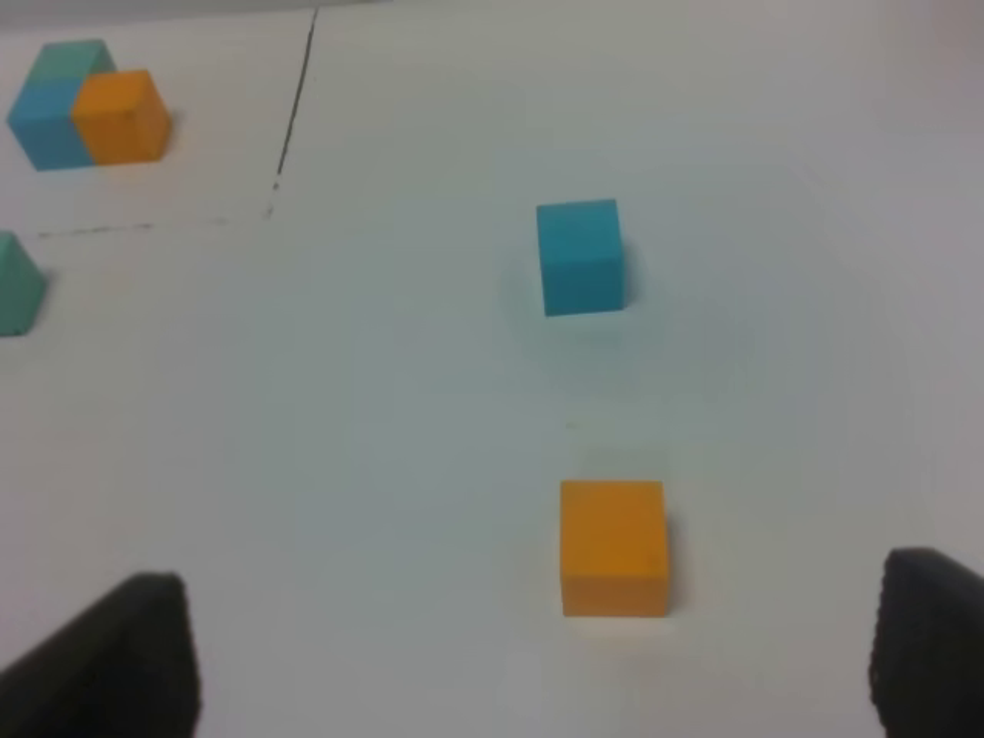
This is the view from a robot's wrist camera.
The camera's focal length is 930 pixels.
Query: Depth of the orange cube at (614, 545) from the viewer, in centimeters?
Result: Approximately 35 centimeters
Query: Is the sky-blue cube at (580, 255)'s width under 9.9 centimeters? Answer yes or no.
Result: Yes
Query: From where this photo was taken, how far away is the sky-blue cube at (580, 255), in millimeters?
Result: Approximately 443 millimeters
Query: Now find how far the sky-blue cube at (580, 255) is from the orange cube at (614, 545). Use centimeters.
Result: Approximately 15 centimeters
